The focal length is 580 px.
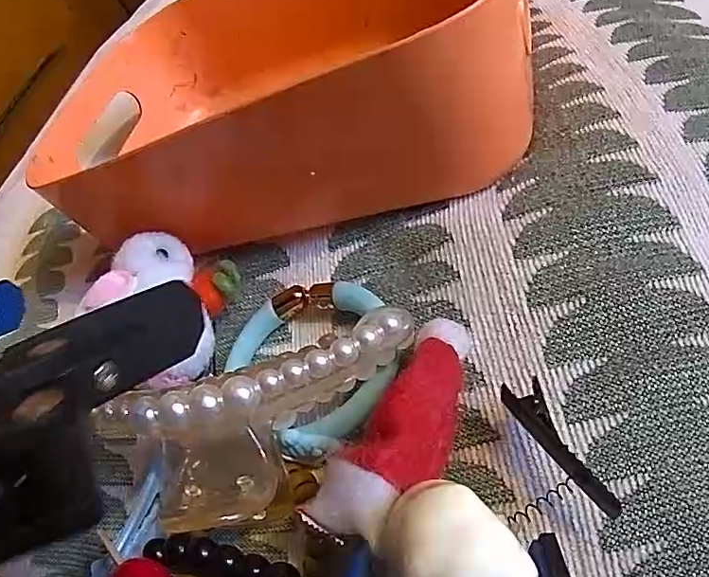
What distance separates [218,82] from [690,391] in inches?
11.03

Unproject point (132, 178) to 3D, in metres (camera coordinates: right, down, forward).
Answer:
(-0.074, -0.038, 0.183)

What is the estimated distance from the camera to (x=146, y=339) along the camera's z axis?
119mm

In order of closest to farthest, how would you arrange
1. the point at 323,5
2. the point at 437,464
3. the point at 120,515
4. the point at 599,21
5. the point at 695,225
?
the point at 437,464
the point at 695,225
the point at 120,515
the point at 599,21
the point at 323,5

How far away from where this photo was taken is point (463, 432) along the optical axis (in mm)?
142

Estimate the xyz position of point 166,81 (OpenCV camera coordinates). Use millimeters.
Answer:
(-104, -115, 297)

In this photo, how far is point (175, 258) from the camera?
0.197 metres

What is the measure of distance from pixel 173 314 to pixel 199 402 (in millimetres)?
25

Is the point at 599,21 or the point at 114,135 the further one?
the point at 114,135

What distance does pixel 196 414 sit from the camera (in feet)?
0.456

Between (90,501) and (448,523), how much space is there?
0.060 metres

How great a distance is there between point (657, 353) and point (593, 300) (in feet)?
0.074

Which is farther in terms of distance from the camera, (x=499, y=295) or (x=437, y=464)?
(x=499, y=295)

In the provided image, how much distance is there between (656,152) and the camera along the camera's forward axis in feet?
0.527

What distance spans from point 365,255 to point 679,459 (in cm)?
12.1

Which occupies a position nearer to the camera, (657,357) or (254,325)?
(657,357)

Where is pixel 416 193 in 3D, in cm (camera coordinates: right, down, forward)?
(1.9, -3.1, 18.7)

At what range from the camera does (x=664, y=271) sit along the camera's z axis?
5.46 inches

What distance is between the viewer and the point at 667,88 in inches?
6.90

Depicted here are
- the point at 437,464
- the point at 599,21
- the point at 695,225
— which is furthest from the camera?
the point at 599,21

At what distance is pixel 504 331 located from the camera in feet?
0.495

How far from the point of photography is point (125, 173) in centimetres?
18.0

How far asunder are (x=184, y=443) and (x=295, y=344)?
0.057 meters
